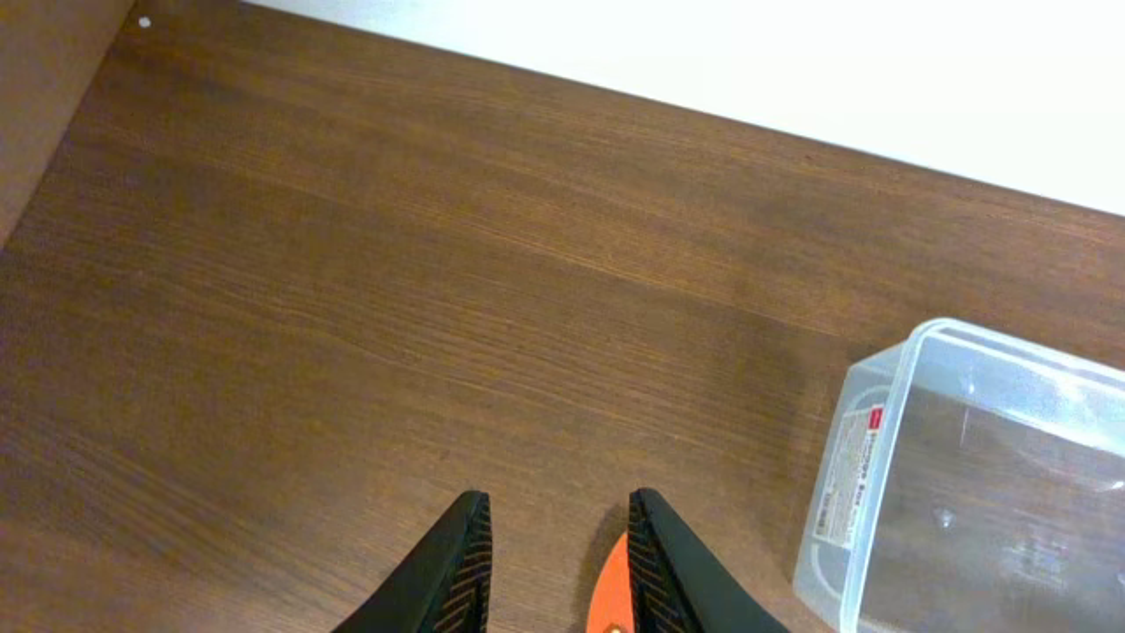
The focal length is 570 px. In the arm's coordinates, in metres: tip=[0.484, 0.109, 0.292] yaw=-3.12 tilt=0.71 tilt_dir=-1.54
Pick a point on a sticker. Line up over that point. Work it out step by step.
Sticker: at (862, 422)
Where the gripper would land: (566, 479)
Gap right in the picture ≈ 0.172 m
Gap up in the picture ≈ 0.034 m
Picture right, in the arm's axes = (cos(yaw), sin(yaw)) = (cos(-3.12), sin(-3.12)) = (-1.000, -0.022)
Picture up, in the arm's axes = (-sin(yaw), cos(yaw)) = (0.022, -1.000)
Move = gap right × picture right + gap up × picture up = 0.172 × (-1.000, -0.022) + 0.034 × (0.022, -1.000) = (-0.171, -0.038) m
Goal = tip + move = (0.484, 0.109) + (-0.171, -0.038) = (0.313, 0.071) m
Distance to move = √((-0.171)² + (-0.038)²) = 0.175 m
Lined up already (within 0.02 m)? 0.175 ≥ 0.02, so no
